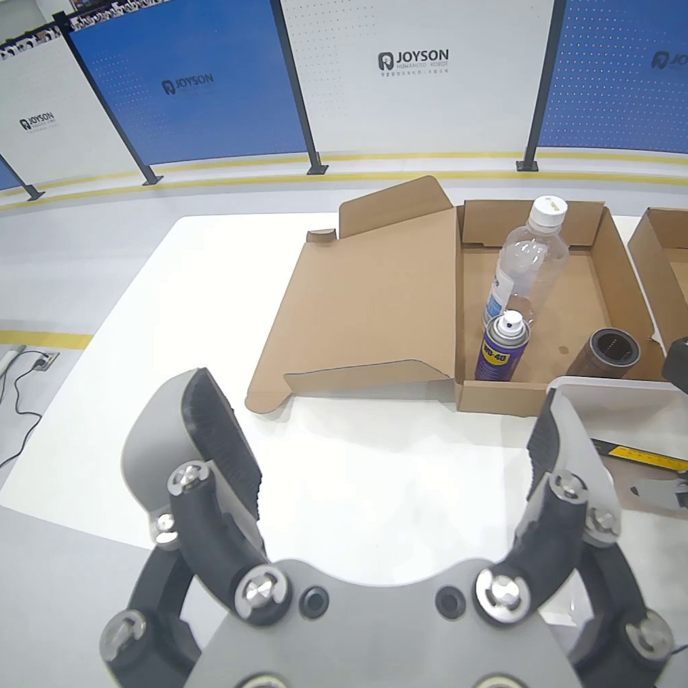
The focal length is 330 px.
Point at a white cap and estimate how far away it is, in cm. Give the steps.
Location: (549, 210)
Edges: (533, 206), (564, 216)
Span in the image = √((564 − 533)² + (216 − 206)²) = 33 px
Actual span ≈ 2.9 cm
Distance = focal length × actual span ÷ span in the image = 330 × 2.9 ÷ 33 = 29.0 cm
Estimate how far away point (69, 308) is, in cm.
185.3
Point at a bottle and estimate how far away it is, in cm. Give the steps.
Location: (534, 252)
Edges: (500, 251), (556, 278)
Span in the image = √((556 − 500)² + (278 − 251)²) = 62 px
Actual span ≈ 6.3 cm
Distance = focal length × actual span ÷ span in the image = 330 × 6.3 ÷ 62 = 33.5 cm
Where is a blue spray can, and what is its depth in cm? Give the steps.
Location: (507, 332)
Edges: (482, 341), (522, 352)
Span in the image = √((522 − 482)² + (352 − 341)²) = 41 px
Actual span ≈ 4.1 cm
Distance = focal length × actual span ÷ span in the image = 330 × 4.1 ÷ 41 = 33.0 cm
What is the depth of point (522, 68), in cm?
170.6
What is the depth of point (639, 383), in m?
0.282
